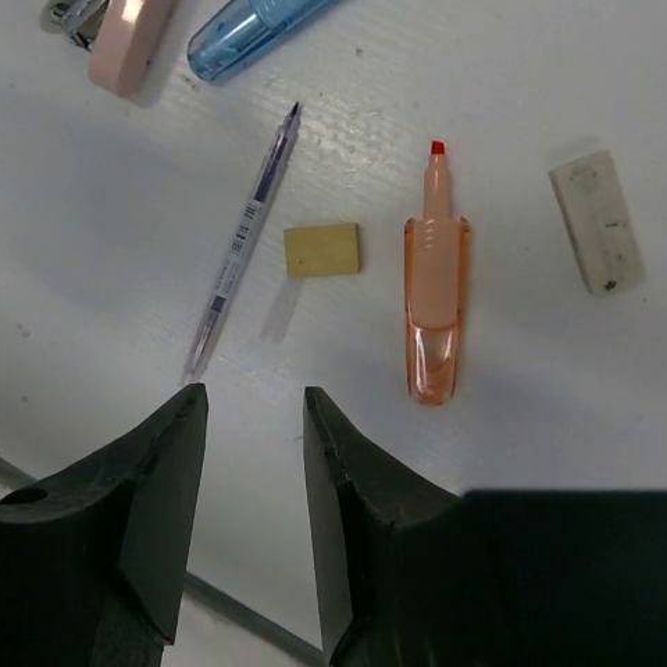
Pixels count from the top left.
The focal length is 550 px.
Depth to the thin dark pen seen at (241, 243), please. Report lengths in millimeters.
260
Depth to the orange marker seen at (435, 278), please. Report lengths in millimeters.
231
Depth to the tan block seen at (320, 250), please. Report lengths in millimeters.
241
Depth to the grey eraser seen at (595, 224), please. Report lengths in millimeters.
213
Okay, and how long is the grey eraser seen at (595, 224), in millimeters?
53
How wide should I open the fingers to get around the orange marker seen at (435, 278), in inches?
1.0
